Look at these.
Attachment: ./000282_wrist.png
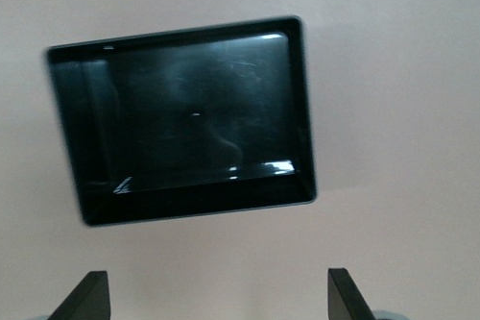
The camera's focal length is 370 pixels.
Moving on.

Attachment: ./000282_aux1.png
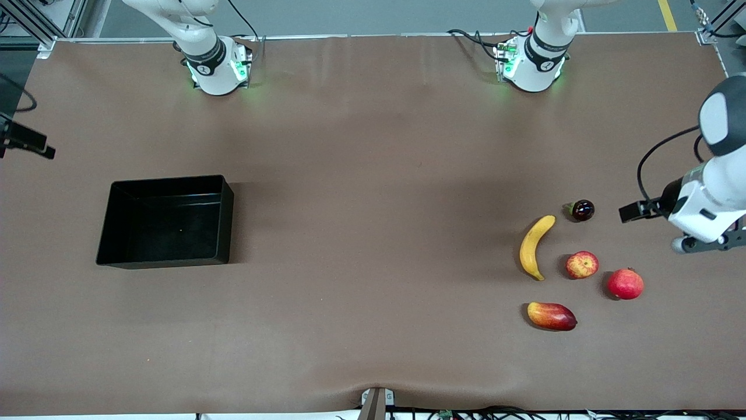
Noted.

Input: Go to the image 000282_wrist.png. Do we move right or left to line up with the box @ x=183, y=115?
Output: left
